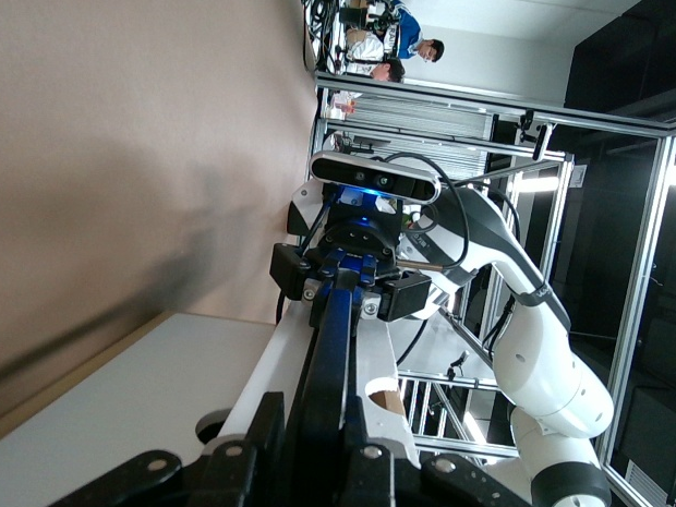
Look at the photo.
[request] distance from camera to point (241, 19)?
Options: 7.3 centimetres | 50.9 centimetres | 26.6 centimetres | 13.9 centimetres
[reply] 50.9 centimetres
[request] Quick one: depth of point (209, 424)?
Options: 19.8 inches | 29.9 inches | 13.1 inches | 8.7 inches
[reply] 8.7 inches
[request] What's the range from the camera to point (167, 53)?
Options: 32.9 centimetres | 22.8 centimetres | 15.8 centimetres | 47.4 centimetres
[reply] 32.9 centimetres
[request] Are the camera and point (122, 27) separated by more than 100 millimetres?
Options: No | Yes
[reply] Yes
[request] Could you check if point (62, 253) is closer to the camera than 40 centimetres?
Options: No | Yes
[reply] Yes
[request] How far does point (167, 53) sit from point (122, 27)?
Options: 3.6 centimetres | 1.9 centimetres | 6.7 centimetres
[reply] 6.7 centimetres
